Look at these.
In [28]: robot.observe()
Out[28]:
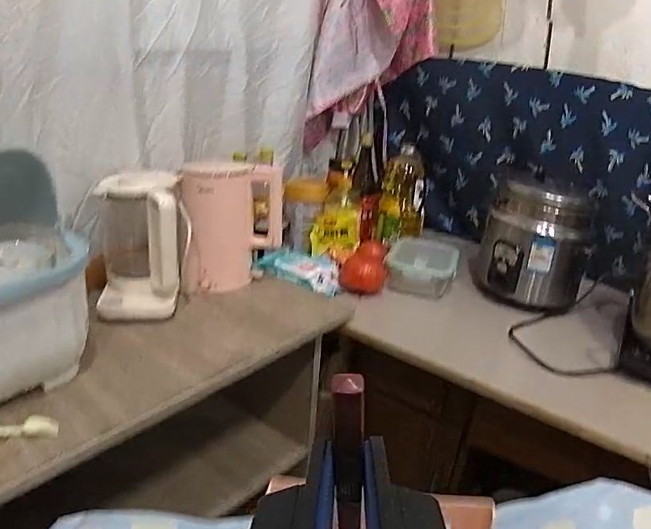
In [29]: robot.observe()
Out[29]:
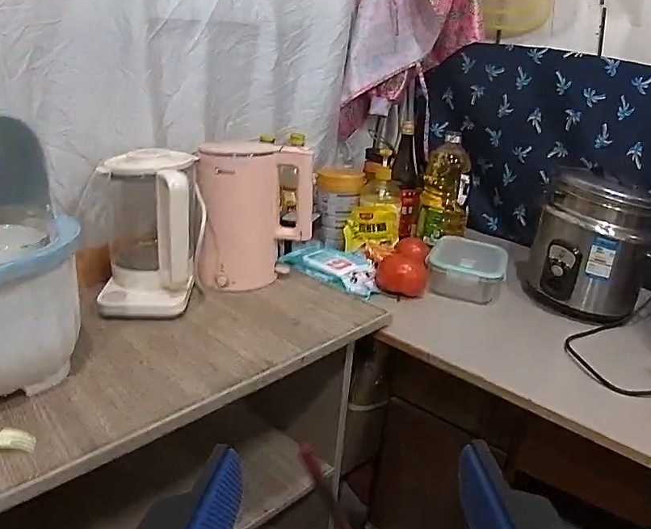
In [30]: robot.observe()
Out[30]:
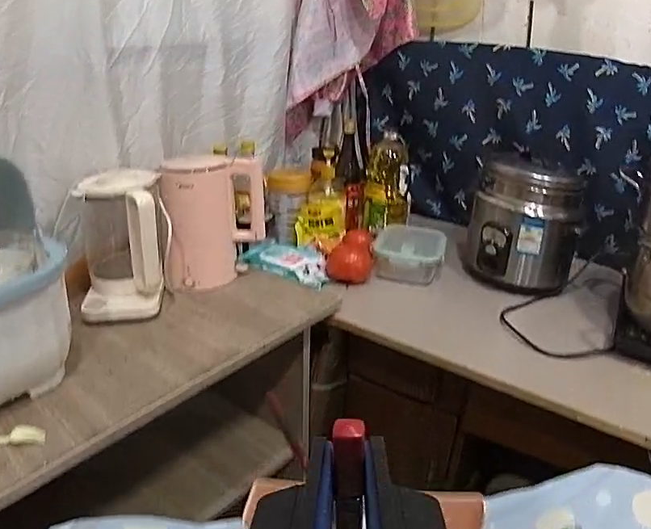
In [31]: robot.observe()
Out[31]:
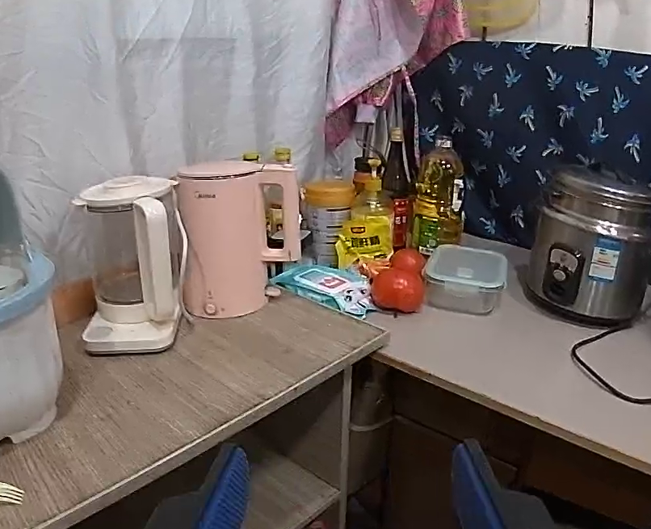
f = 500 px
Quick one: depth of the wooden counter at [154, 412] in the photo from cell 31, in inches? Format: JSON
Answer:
{"estimate_in": 21.4}
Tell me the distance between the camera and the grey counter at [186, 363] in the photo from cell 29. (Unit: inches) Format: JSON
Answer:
{"estimate_in": 23.8}
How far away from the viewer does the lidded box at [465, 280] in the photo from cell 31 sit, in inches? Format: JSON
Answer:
{"estimate_in": 33.0}
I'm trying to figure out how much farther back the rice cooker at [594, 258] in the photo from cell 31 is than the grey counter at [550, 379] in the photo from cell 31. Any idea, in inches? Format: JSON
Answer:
{"estimate_in": 4.1}
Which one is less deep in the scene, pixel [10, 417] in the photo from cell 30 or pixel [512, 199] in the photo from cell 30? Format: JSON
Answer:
{"estimate": "pixel [10, 417] in the photo from cell 30"}
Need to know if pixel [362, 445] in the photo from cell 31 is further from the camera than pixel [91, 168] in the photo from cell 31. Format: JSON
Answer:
{"estimate": true}
